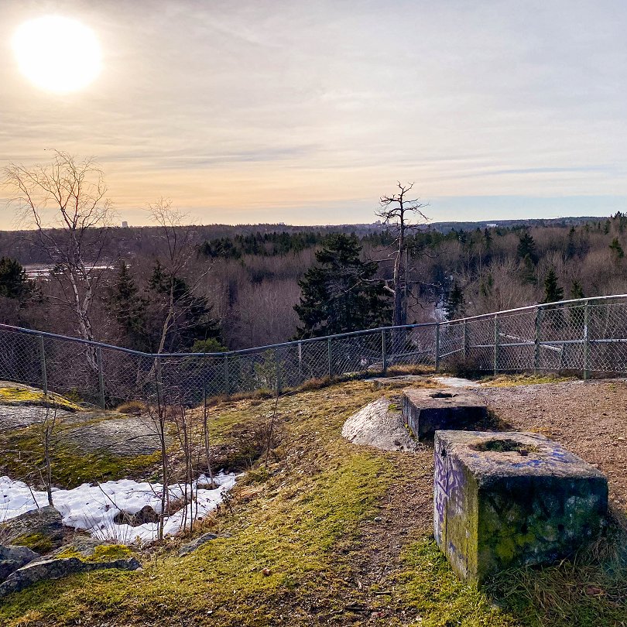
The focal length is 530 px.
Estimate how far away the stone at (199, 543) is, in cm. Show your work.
Endpoints: (178, 554), (215, 533)
True size ≈ 30.8 cm
Size in the image = √((215 − 178)² + (554 − 533)²) = 43 px
Distance from the camera = focal length × true size ÷ size in the image = 530 × 30.8 ÷ 43 = 379.6 cm
